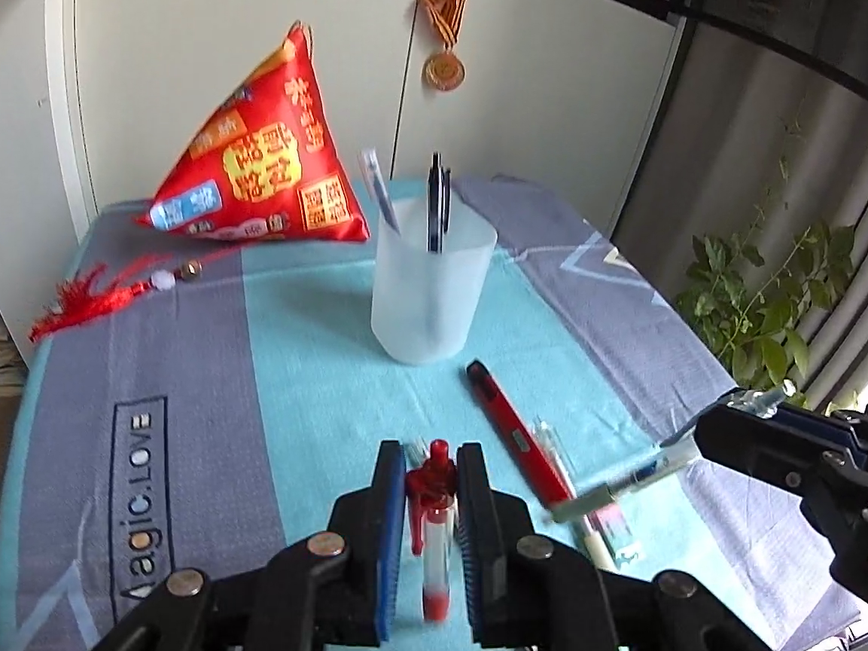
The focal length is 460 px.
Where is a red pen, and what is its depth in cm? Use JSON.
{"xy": [537, 468], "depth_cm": 26.8}
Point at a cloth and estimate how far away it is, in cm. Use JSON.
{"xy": [256, 389], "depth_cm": 28.3}
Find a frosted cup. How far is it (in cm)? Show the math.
Pixel: (424, 294)
Edge pixels: (375, 273), (483, 282)
Span in pixels = √((483 - 375)² + (282 - 273)²) = 108 px
True span ≈ 7.0 cm
Distance from the camera = focal length × true span / span in pixels = 460 × 7.0 / 108 = 29.8 cm
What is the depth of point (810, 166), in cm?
54.8
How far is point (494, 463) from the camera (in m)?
0.275
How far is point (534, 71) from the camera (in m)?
0.689
